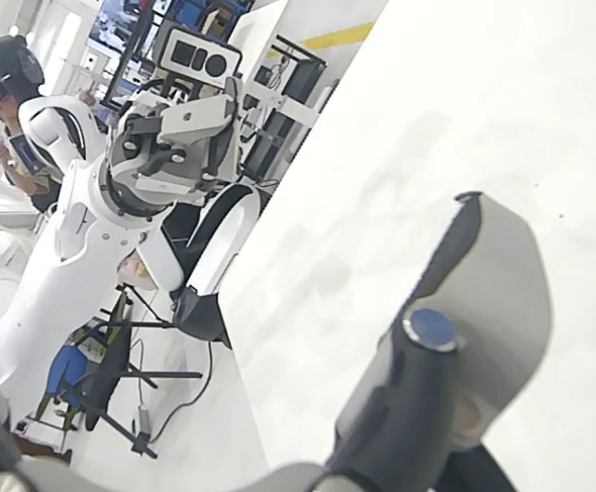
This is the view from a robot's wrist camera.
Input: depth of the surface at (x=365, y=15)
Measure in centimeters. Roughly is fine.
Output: 233 cm
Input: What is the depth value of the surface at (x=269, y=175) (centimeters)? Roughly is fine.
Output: 267 cm
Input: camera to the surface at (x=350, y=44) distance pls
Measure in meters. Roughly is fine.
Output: 2.35 m
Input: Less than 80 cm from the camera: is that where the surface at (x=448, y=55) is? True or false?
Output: true
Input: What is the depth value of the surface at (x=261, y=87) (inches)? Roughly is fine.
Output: 61 in
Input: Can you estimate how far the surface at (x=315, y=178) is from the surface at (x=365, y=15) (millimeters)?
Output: 2106 mm
